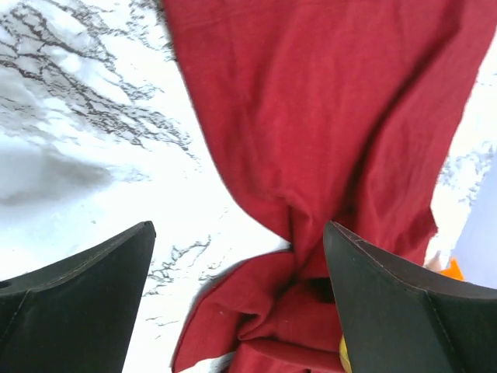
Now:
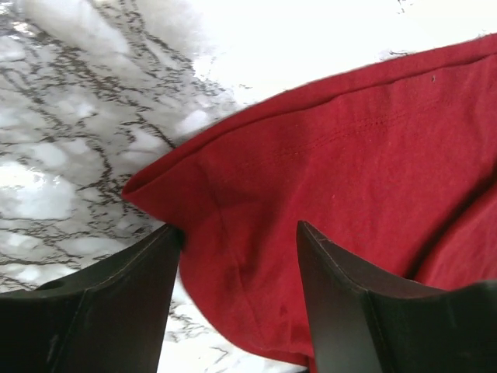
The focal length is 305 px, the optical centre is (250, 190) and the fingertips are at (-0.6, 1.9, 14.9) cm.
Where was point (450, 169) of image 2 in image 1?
[386, 63]
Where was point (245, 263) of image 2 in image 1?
[251, 100]
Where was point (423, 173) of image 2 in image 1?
[368, 60]
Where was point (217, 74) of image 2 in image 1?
out of view
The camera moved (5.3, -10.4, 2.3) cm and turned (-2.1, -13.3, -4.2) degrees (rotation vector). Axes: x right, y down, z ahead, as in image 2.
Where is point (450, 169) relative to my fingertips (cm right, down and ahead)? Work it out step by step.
In image 1: (386, 63)
Lens distortion: small
Without the rotation = (386, 63) rotated by (2.1, 13.3, 4.2) degrees = (498, 44)
Parallax in y = 44 − 169 = -125 px
Pixels from centre = 44 − 190 = -146 px
Depth = (focal length × move down − pixels from centre × move ahead) ÷ parallax = (305 × (-10.4) − (-146) × 2.3) ÷ (-125) = (-3172 − (-335.8)) ÷ (-125) = -2836.2 ÷ (-125) = 22.7 cm
Right of the camera ≈ 15.1 cm
Down from the camera ≈ -1.5 cm
Offset = (right, down, depth) − fingertips = (15.1, -1.5, 22.7) − (-0.6, 1.9, 14.9) = (15.7, -3.4, 7.8) cm
Between the fingers? no
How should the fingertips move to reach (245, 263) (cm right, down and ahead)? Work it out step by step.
In image 1: (251, 100)
Lens distortion: small
Without the rotation = (251, 100) rotated by (2.1, 13.3, 4.2) degrees = (331, 88)
Parallax in y = 88 − 263 = -175 px
Pixels from centre = 88 − 190 = -102 px
Depth = (focal length × move down − pixels from centre × move ahead) ÷ parallax = (305 × (-10.4) − (-102) × 2.3) ÷ (-175) = (-3172 − (-234.6)) ÷ (-175) = -2937.4 ÷ (-175) = 16.8 cm
Right of the camera = (x − centre x) × depth ÷ focal length = (245 − 250) × 16.8 ÷ 305 = -0.3 cm
Down from the camera = (y − centre y) × depth ÷ focal length = (263 − 190) × 16.8 ÷ 305 = 4.0 cm
Offset = (right, down, depth) − fingertips = (-0.3, 4.0, 16.8) − (-0.6, 1.9, 14.9) = (0.3, 2.1, 1.9) cm
Between the fingers? no
